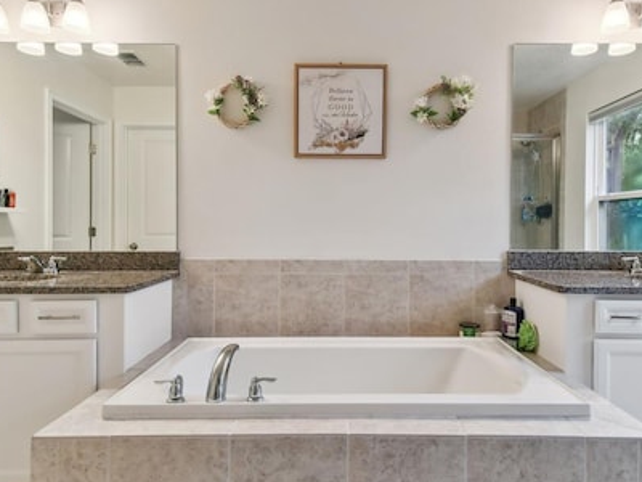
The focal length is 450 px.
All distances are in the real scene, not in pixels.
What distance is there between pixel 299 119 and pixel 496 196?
108 centimetres

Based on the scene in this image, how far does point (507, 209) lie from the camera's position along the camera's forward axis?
7.40ft

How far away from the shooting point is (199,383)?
1953mm

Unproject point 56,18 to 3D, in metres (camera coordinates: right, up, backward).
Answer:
(-1.34, 1.14, -2.31)

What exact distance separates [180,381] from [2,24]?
1.97m

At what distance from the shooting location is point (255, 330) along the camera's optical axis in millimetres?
2320

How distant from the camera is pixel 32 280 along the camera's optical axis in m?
2.16

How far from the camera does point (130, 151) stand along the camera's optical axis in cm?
232

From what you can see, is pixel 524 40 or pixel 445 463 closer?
pixel 445 463

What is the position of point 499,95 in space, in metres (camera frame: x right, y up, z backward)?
(0.92, 0.74, -2.22)

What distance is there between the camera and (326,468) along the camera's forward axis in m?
1.29

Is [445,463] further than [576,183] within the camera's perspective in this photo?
No

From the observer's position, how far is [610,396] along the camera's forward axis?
1762 millimetres

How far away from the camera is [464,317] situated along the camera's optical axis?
7.46 ft

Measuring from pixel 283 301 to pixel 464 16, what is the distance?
1.71 meters

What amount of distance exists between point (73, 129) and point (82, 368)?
124 centimetres

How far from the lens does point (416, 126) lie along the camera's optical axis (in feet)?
7.38

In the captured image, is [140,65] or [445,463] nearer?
[445,463]

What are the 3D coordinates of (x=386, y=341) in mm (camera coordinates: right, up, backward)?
(311, -470, -2128)

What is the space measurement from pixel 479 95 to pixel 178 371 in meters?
1.90

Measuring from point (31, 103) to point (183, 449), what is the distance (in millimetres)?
1998
